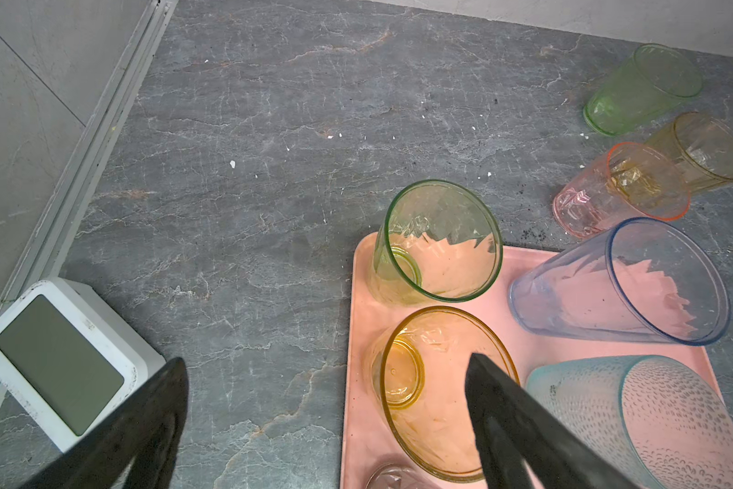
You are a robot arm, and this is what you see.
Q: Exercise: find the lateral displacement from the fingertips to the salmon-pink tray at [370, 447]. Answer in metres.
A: 0.040 metres to the right
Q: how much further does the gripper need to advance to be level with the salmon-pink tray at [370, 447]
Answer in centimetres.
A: approx. 9.4 centimetres
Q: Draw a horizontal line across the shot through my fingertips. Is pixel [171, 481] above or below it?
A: below
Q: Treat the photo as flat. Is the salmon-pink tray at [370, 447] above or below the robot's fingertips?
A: below
